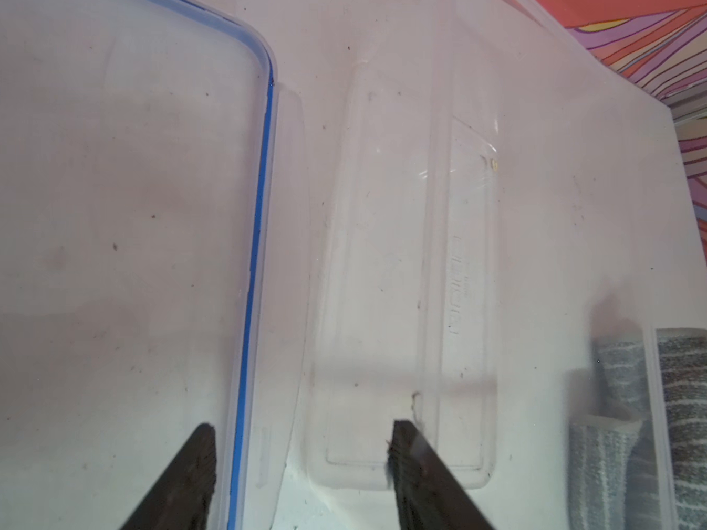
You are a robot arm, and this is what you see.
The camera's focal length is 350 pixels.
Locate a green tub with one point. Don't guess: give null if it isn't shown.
null
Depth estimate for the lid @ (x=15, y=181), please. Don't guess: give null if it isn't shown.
0.127 meters.
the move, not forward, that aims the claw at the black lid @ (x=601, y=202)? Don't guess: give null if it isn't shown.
null
